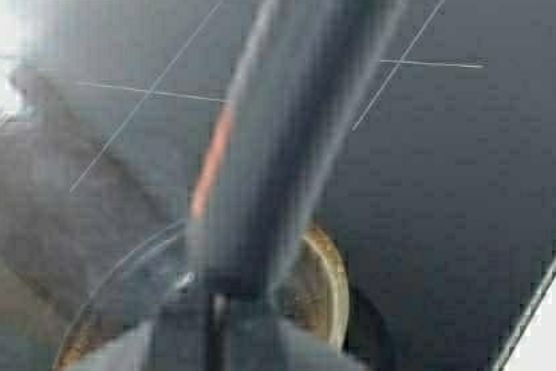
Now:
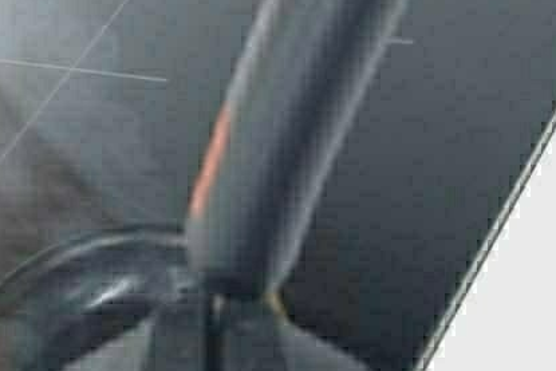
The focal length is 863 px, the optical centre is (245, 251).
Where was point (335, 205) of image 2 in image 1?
[409, 217]
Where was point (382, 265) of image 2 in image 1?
[456, 275]
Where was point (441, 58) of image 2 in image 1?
[513, 75]
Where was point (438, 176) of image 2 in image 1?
[511, 188]
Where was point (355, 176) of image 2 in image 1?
[428, 189]
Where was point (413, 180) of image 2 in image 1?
[486, 192]
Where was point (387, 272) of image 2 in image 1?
[462, 281]
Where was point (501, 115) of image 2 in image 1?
out of view
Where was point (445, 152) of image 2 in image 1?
[518, 165]
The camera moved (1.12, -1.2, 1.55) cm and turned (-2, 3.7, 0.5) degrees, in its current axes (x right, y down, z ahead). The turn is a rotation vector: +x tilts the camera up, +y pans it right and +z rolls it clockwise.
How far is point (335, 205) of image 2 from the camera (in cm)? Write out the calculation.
Same point in image 1: (409, 217)
Lens distortion: small
Corrected for the turn = (409, 217) rotated by (2, -3.7, -0.5) degrees = (352, 186)
Parallax in y = 186 - 205 = -19 px
Pixels from centre = 186 - 251 = -65 px
Depth = (focal length × move down - pixels from centre × move ahead) / parallax = (863 × (-1.2) - (-65) × 1.55) / (-19) = (-1035.6 - (-100.75)) / (-19) = -934.85 / (-19) = 49.2 cm
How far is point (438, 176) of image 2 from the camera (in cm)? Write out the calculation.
Same point in image 1: (511, 188)
Lens distortion: small
Corrected for the turn = (511, 188) rotated by (2, -3.7, -0.5) degrees = (451, 157)
Parallax in y = 157 - 176 = -19 px
Pixels from centre = 157 - 251 = -94 px
Depth = (focal length × move down - pixels from centre × move ahead) / parallax = (863 × (-1.2) - (-94) × 1.55) / (-19) = (-1035.6 - (-145.7)) / (-19) = -889.9 / (-19) = 46.8 cm
